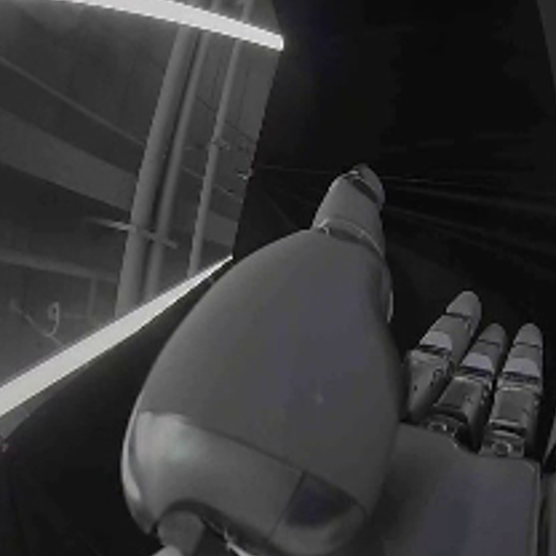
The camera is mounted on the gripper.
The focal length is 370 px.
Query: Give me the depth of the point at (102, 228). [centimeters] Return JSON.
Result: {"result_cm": 226.7}
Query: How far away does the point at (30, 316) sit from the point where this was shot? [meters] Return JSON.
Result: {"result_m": 2.069}
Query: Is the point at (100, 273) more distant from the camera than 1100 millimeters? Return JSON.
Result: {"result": true}
